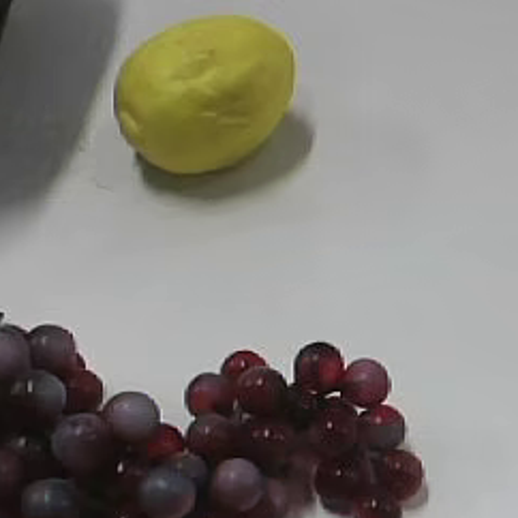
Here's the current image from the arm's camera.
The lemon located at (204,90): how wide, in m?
A gripper closing on the lemon located at (204,90) needs an opening of about 0.078 m.

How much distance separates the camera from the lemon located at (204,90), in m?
The lemon located at (204,90) is at a depth of 0.437 m.

